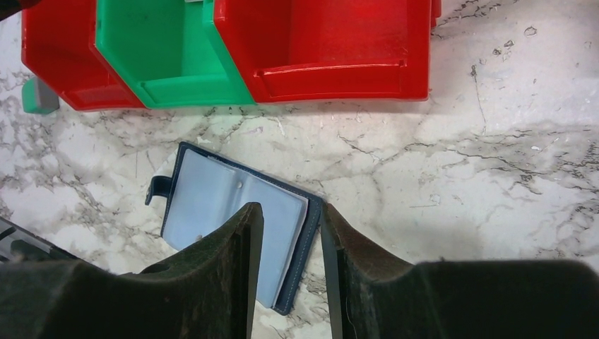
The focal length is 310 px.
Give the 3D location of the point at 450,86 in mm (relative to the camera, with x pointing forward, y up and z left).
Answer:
(197, 55, -96)

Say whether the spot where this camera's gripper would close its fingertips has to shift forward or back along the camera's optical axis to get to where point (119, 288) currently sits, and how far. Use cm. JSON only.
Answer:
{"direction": "back", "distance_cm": 10.9}

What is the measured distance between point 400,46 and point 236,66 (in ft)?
0.369

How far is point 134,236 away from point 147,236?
22mm

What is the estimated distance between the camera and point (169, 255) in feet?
1.033

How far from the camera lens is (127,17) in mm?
246

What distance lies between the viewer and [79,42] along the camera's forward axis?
1.060 ft

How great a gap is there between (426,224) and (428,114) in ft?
0.241

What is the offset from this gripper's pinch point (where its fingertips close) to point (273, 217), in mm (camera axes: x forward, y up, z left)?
(95, -18, 17)

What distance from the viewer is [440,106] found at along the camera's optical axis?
20.0cm

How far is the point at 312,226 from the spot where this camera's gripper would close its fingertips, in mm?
91

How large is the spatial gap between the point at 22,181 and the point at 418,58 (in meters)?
0.567

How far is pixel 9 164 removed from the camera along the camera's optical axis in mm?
471

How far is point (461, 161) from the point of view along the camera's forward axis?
0.195 metres

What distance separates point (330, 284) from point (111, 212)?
0.348 metres

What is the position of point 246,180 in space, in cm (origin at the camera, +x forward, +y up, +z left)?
(26.0, -0.8, 4.7)

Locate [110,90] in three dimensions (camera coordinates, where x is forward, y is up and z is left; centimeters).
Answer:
(28.5, 7.5, 17.9)

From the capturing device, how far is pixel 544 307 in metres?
0.030

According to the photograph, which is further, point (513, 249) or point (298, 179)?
point (298, 179)

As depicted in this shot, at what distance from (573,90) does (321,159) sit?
0.157 m

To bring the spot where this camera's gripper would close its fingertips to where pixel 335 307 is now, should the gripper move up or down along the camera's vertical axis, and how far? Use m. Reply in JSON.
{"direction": "down", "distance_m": 0.021}

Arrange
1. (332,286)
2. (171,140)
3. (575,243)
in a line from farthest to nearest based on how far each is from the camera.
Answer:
(171,140) > (575,243) > (332,286)

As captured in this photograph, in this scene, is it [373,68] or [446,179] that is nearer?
[373,68]

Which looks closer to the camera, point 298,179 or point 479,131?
point 479,131

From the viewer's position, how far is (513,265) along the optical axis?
0.108 ft

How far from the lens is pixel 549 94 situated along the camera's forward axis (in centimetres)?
17.4

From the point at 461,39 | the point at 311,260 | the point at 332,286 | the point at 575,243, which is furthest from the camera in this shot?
the point at 311,260
